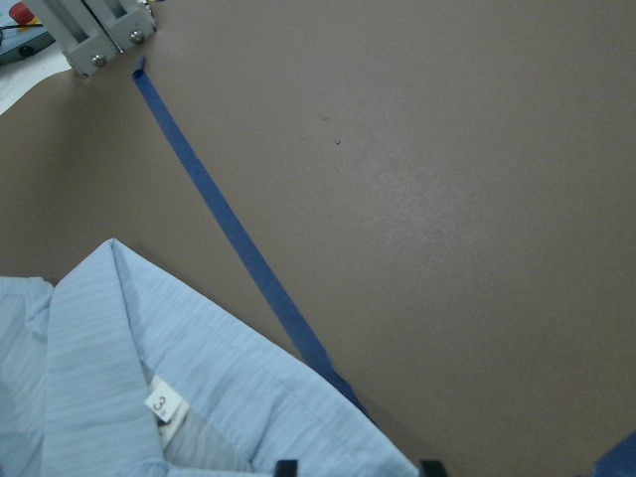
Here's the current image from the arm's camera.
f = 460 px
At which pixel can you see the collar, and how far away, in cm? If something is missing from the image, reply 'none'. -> (200, 397), 20.0 cm
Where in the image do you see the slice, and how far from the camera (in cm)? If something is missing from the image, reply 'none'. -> none
